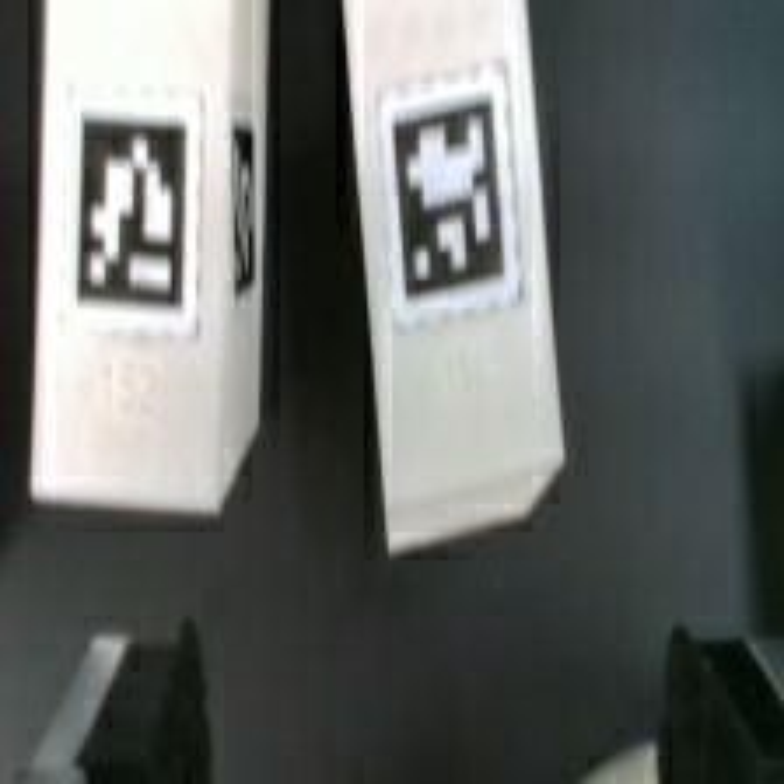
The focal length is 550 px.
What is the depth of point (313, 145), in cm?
14.1
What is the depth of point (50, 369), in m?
0.10
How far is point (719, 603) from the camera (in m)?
0.14
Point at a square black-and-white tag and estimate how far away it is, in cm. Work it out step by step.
Location: (446, 152)
Edge pixels: (385, 200), (514, 191)
Apparent size = √((514 - 385)² + (200 - 191)²) = 129 px
Real size ≈ 2.5 cm
Depth = focal length · real size / apparent size = 550 · 2.5 / 129 = 10.7 cm
